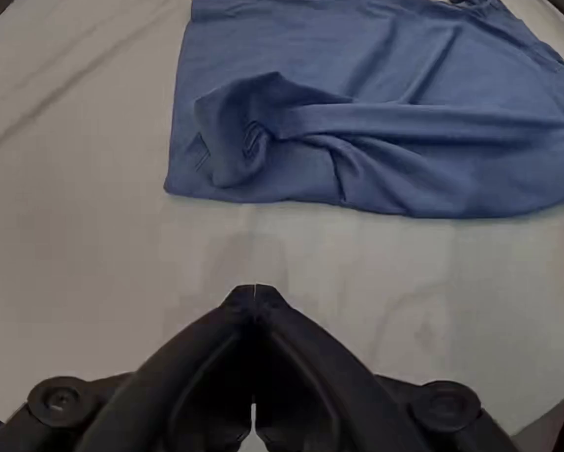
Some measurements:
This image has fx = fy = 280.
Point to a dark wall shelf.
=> I don't see a dark wall shelf.
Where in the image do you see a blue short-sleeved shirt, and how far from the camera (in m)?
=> <387, 99>, 0.233 metres
